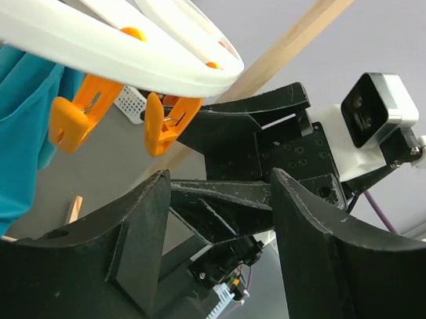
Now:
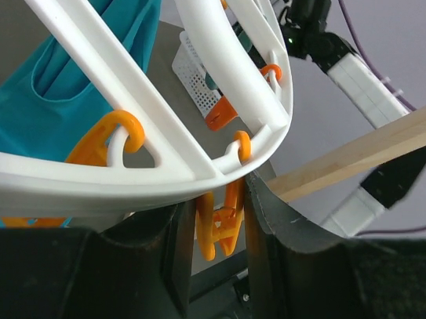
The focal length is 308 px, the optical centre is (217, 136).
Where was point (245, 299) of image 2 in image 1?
[201, 277]
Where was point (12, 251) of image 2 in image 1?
on the gripper
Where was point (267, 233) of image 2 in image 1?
on the gripper
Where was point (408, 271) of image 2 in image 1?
on the gripper
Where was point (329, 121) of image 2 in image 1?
hidden
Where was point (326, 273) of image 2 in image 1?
on the gripper
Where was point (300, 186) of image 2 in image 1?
hidden
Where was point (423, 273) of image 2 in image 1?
on the gripper
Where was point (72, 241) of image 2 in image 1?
on the gripper
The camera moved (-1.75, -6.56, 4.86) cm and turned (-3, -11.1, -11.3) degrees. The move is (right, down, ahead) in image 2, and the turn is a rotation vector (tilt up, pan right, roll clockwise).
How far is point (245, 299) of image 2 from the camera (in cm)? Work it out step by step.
In image 1: (201, 277)
Lens distortion: small
With the camera's turn undone = (201, 277) rotated by (3, 11.1, 11.3) degrees = (235, 258)
Disparity in y = 258 − 299 = -41 px
Pixels from centre = 258 − 136 = 122 px
Depth = (focal length × move down − pixels from centre × move ahead) / disparity = (308 × (-6.56) − 122 × 4.86) / (-41) = (-2020.48 − 592.92) / (-41) = -2613.4 / (-41) = 63.7 cm
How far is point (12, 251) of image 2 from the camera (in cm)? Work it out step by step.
In image 1: it moves with the camera, so can't triangulate
Depth by eye ≈ 3.3 cm
